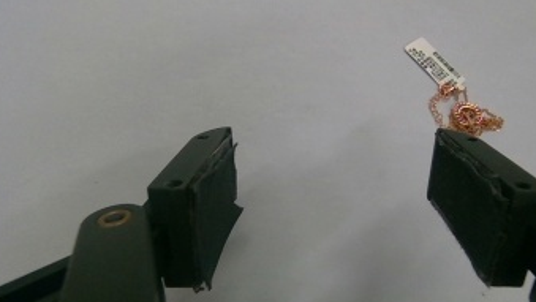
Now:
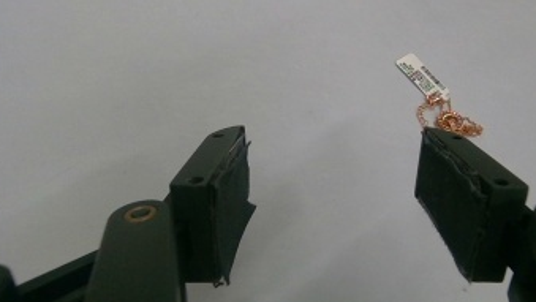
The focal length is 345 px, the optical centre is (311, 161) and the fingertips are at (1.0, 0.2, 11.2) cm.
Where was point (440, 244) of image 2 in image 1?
[455, 247]
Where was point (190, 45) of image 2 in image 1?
[175, 34]
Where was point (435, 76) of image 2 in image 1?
[449, 63]
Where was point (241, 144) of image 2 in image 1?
[227, 146]
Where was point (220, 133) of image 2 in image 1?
[205, 135]
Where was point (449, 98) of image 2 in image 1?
[465, 87]
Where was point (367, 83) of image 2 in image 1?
[373, 72]
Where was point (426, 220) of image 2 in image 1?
[439, 222]
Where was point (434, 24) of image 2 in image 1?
[446, 5]
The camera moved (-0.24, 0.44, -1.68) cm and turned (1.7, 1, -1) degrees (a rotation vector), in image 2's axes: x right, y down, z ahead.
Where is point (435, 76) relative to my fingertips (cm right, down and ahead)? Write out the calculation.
Same point in image 1: (449, 63)
Lens distortion: small
Without the rotation = (449, 63) rotated by (-1.7, -1, 1) degrees = (443, 77)
Parallax in x = 443 − 435 = 8 px, too small to triangulate
Depth ≈ 18.6 cm
Right of the camera = (x − centre x) × depth ÷ focal length = (435 − 311) × 18.6 ÷ 345 = 6.7 cm
Down from the camera = (y − centre y) × depth ÷ focal length = (76 − 161) × 18.6 ÷ 345 = -4.6 cm
Offset = (right, down, depth) − fingertips = (6.7, -4.6, 18.6) − (1.0, 0.2, 11.2) = (5.7, -4.8, 7.4) cm
Between the fingers? no
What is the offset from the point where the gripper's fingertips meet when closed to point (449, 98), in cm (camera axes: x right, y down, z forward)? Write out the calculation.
Same point in image 1: (465, 87)
Lens distortion: small
Without the rotation = (465, 87) rotated by (-1.7, -1, 1) degrees = (458, 101)
Parallax in x = 458 − 449 = 9 px, too small to triangulate
Depth ≈ 18.1 cm
Right of the camera = (x − centre x) × depth ÷ focal length = (449 − 311) × 18.1 ÷ 345 = 7.2 cm
Down from the camera = (y − centre y) × depth ÷ focal length = (98 − 161) × 18.1 ÷ 345 = -3.3 cm
Offset = (right, down, depth) − fingertips = (7.2, -3.3, 18.1) − (1.0, 0.2, 11.2) = (6.2, -3.5, 6.9) cm
Between the fingers? no
